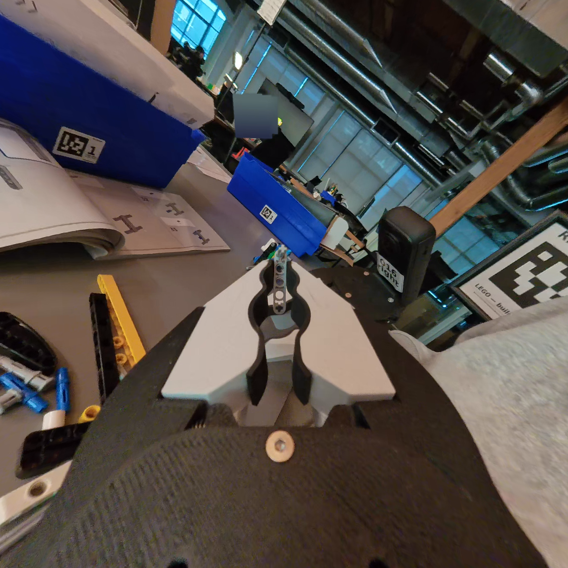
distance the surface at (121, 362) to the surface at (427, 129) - 5732 mm
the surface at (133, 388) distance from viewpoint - 65 mm
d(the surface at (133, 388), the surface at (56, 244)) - 185 mm
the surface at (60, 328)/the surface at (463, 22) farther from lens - the surface at (463, 22)
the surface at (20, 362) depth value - 118 mm
